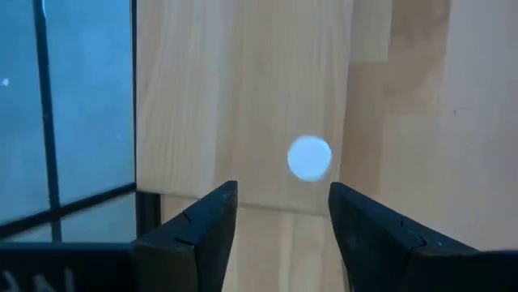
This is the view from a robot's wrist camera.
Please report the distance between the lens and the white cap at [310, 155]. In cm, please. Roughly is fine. 16 cm
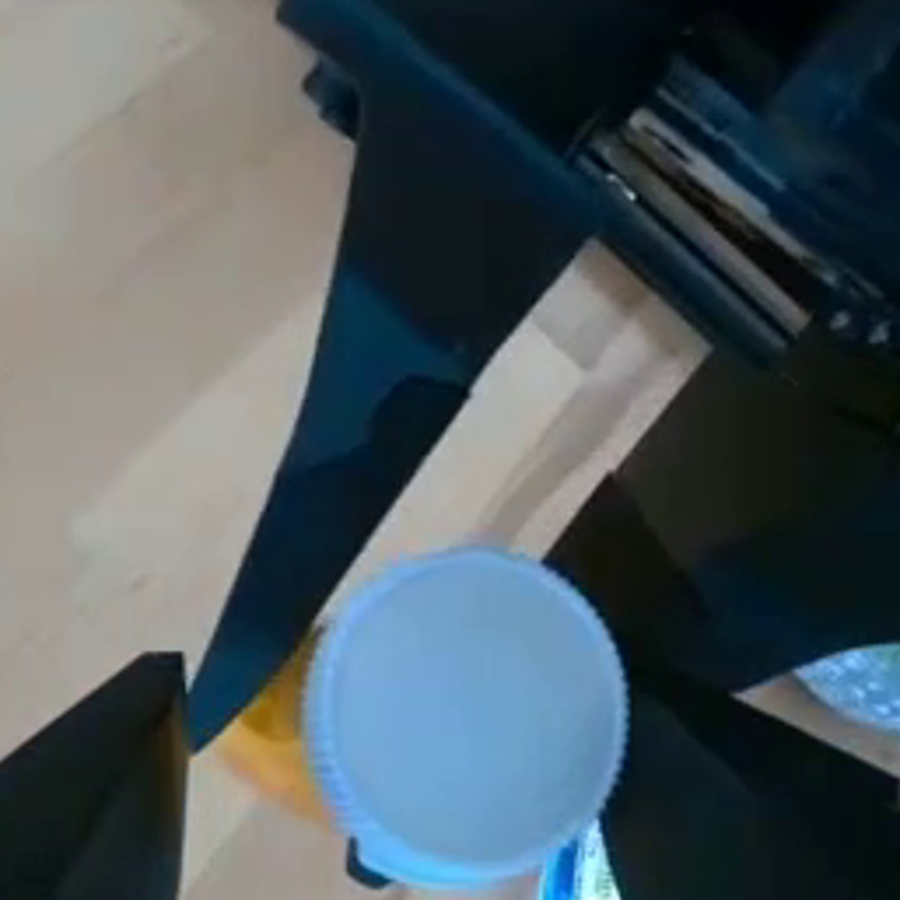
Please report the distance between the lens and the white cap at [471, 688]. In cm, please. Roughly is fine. 9 cm
